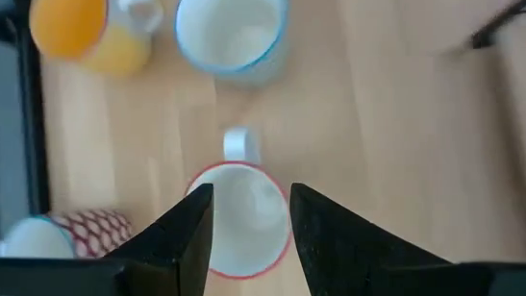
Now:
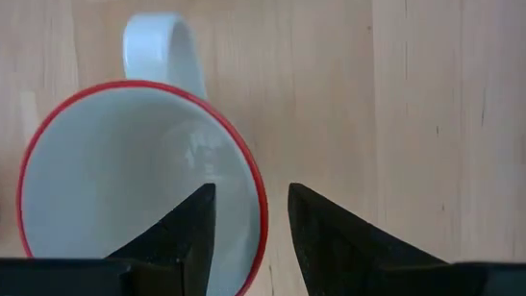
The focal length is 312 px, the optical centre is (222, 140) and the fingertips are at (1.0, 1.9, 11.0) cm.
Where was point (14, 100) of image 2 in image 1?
[145, 164]
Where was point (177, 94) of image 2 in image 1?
[248, 168]
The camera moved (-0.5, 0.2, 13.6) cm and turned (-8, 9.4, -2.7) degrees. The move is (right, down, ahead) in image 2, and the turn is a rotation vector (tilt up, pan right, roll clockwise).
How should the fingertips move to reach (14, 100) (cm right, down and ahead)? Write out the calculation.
Match in image 1: (145, 164)
Lens distortion: small
Corrected for the turn = (145, 164) rotated by (8, -9.4, 2.7) degrees = (88, 115)
Shift in x = 88 - 14 = 74 px
Pixels from centre = 88 - 222 = -134 px
Depth = (focal length · move right - pixels from centre · move ahead) / shift = (312 · (-0.5) - (-134) · 13.6) / 74 = (-156 - (-1822.4)) / 74 = 1666.4 / 74 = 22.5 cm
Right of the camera = (x - centre x) · depth / focal length = (14 - 222) · 22.5 / 312 = -15.0 cm
Down from the camera = (y - centre y) · depth / focal length = (100 - 140) · 22.5 / 312 = -2.9 cm
Offset = (right, down, depth) - fingertips = (-15.0, -2.9, 22.5) - (1.0, 1.9, 11.0) = (-16.0, -4.8, 11.5) cm
Would closing now pinch that exact spot? no
